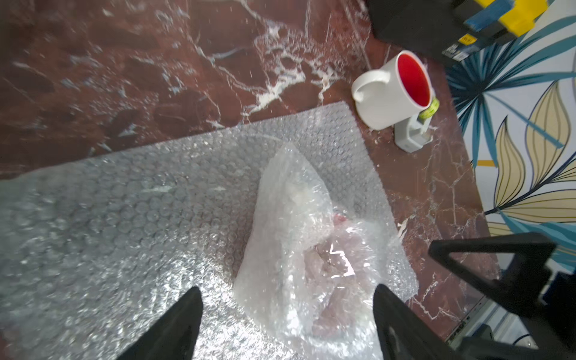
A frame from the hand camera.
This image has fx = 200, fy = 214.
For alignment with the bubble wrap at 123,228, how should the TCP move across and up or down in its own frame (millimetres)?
Left by 138 mm, down by 23 mm
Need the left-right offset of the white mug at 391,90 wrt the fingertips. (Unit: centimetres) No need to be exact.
Right by 15 cm
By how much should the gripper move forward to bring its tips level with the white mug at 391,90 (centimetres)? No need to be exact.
Around 24 cm
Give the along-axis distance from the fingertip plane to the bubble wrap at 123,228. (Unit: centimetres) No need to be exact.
Around 7 cm
